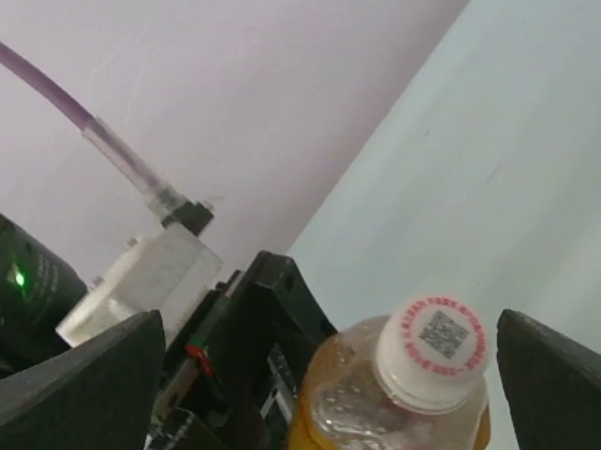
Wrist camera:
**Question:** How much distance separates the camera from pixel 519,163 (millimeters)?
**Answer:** That's 575 mm.

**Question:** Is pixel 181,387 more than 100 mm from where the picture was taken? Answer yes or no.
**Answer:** yes

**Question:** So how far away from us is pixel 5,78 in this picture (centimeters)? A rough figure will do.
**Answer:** Its depth is about 68 cm.

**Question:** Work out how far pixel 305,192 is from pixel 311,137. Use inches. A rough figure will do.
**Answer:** roughly 3 in

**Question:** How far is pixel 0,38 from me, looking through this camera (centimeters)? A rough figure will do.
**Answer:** The depth is 66 cm.

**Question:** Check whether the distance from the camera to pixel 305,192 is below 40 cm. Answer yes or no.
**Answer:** no

